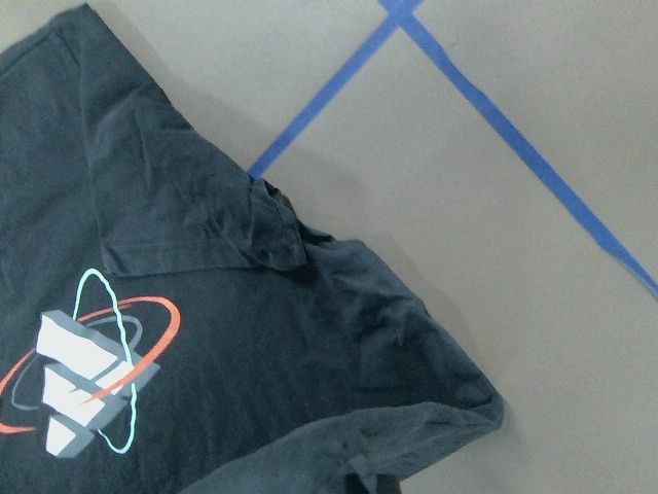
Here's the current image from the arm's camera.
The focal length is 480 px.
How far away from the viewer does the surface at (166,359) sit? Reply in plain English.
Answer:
The surface at (166,359) has a depth from the camera of 0.383 m.
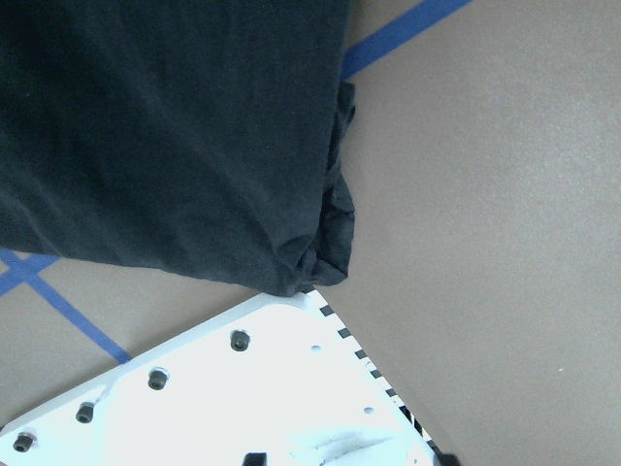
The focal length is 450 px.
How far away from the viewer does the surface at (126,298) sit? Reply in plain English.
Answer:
The surface at (126,298) has a depth from the camera of 0.292 m.
